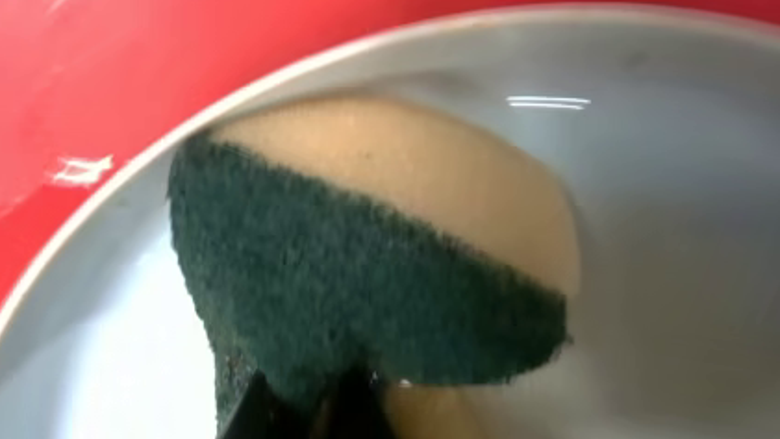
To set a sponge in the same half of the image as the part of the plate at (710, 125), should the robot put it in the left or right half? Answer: right
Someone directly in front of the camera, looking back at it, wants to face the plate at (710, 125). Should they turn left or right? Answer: left
